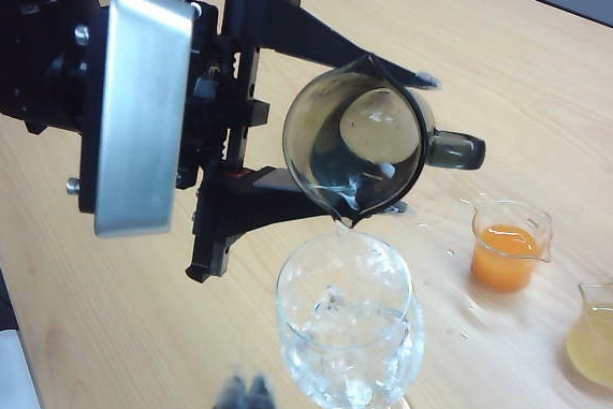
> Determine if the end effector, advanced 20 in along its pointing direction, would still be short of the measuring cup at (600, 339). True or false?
False.
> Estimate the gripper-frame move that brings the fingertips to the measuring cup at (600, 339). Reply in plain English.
In the end effector's own frame, reaching the measuring cup at (600, 339) takes a move of 22.5 cm to the right, 19.1 cm down and 18.9 cm forward.
